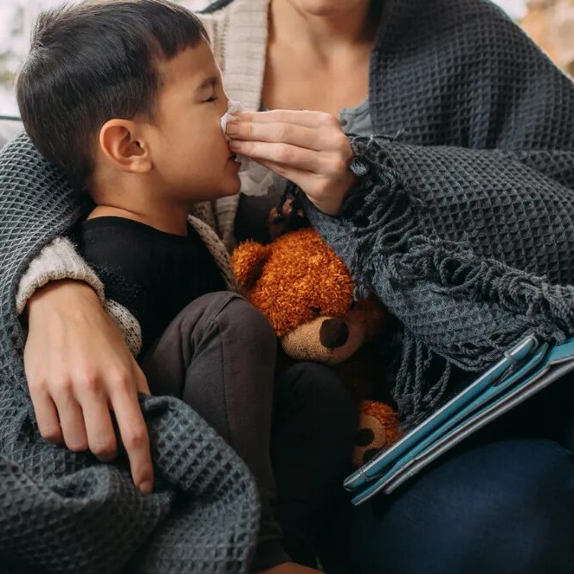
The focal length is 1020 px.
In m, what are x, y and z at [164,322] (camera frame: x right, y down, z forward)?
(-0.14, 0.04, 1.14)

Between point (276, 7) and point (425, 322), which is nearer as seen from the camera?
point (425, 322)

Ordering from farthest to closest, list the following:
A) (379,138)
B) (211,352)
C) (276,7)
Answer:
(276,7)
(379,138)
(211,352)

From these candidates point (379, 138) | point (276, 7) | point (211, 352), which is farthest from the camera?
point (276, 7)

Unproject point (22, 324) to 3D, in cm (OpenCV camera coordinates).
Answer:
(-27, 4, 106)

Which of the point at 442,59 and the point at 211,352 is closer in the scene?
the point at 211,352

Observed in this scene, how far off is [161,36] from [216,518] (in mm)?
545

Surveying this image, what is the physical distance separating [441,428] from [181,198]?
41cm

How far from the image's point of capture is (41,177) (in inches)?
46.3

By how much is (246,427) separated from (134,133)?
0.38 metres

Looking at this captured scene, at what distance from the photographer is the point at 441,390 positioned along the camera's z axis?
117 cm

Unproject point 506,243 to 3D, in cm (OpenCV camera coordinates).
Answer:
(25, -5, 118)

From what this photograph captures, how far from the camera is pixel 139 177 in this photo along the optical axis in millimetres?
1180

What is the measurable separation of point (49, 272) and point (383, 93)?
0.58m

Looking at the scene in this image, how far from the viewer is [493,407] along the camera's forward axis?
100 cm

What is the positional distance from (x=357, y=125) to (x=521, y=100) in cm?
23

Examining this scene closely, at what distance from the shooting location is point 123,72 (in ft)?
3.76

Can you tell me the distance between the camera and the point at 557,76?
56.4 inches

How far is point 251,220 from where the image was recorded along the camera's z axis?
1380 mm

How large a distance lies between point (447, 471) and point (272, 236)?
1.41 ft

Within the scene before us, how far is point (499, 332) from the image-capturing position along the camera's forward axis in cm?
108

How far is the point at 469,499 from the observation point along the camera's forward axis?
39.1 inches
